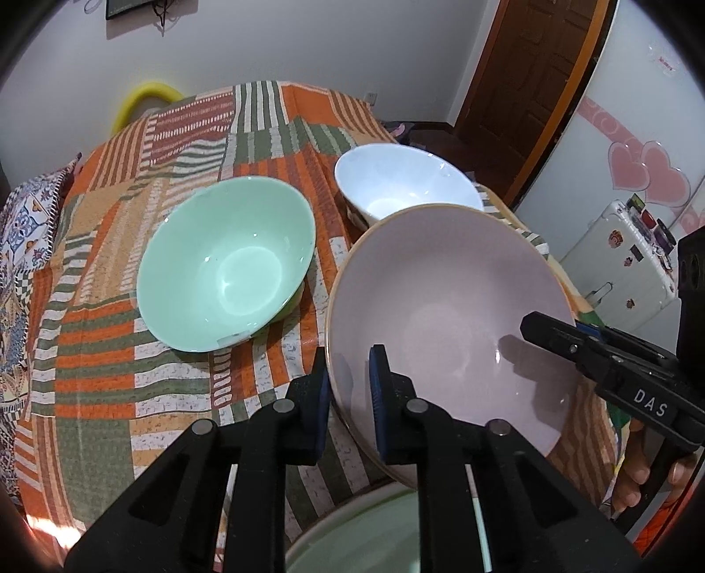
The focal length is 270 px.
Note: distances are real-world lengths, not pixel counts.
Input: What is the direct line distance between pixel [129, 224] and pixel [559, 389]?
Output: 44.2 centimeters
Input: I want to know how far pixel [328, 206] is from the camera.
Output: 24.2 centimeters
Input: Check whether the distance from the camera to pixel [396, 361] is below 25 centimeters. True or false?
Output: True
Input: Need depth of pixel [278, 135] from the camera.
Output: 36.6 centimeters
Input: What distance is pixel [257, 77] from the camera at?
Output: 98.1 centimeters
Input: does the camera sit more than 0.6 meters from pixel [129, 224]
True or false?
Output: False
